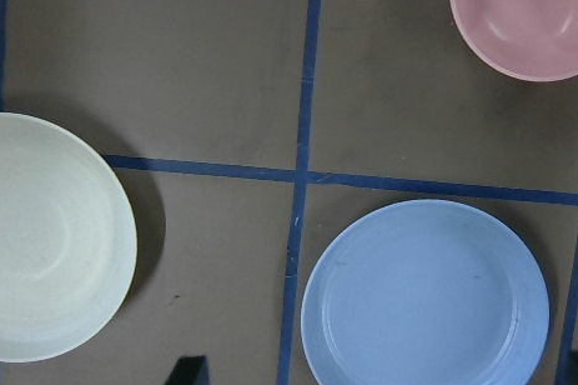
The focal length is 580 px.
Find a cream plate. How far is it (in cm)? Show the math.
Location: (24, 236)
Edge pixels: (37, 119), (37, 360)
Apparent size = 360 − 119 = 241 px
Physical size ≈ 19.6 cm
Distance = focal length × physical size / apparent size = 580 × 19.6 / 241 = 47.2 cm
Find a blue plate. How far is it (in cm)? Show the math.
Location: (425, 316)
Edge pixels: (300, 318), (548, 318)
Apparent size = 548 − 300 = 248 px
Physical size ≈ 20.1 cm
Distance = focal length × physical size / apparent size = 580 × 20.1 / 248 = 47.0 cm
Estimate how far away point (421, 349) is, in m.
0.488
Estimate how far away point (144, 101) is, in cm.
46.3
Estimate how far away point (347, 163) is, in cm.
47.2
